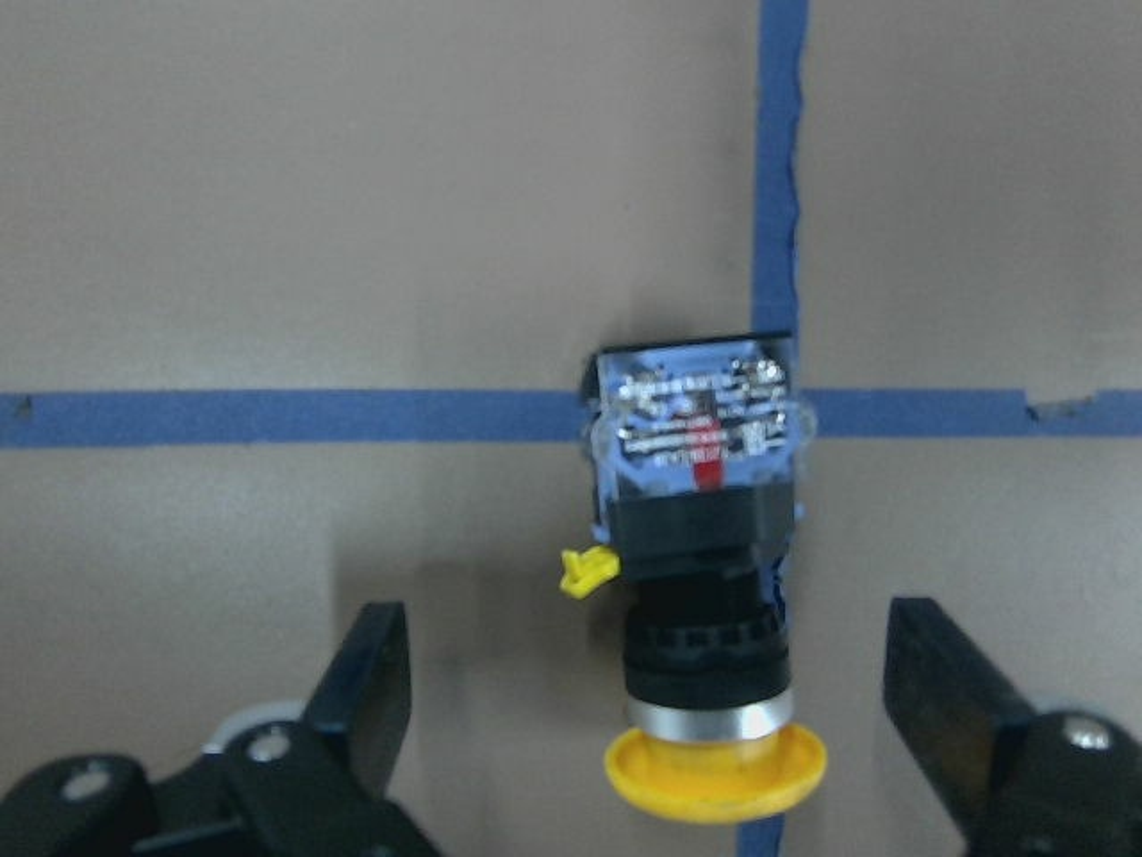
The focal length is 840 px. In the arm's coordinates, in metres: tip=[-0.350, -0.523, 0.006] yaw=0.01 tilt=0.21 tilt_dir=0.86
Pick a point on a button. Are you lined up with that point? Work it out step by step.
Button: at (705, 572)
Spot straight below the gripper: (645, 628)
Offset right in the picture ~ 0.007 m
Offset up in the picture ~ 0.015 m
Picture right, in the arm's axes = (cos(yaw), sin(yaw)) = (cos(0.01), sin(0.01)) = (1.000, 0.010)
Picture up, in the arm's axes = (-sin(yaw), cos(yaw)) = (-0.010, 1.000)
Move = offset right * picture right + offset up * picture up = 0.007 * (1.000, 0.010) + 0.015 * (-0.010, 1.000) = (0.007, 0.015) m
Goal = tip + move = (-0.350, -0.523) + (0.007, 0.015) = (-0.343, -0.508) m
Distance to move = sqrt(0.007**2 + 0.015**2) = 0.017 m
Lined up (within 0.02 m)? 0.017 < 0.02, so yes
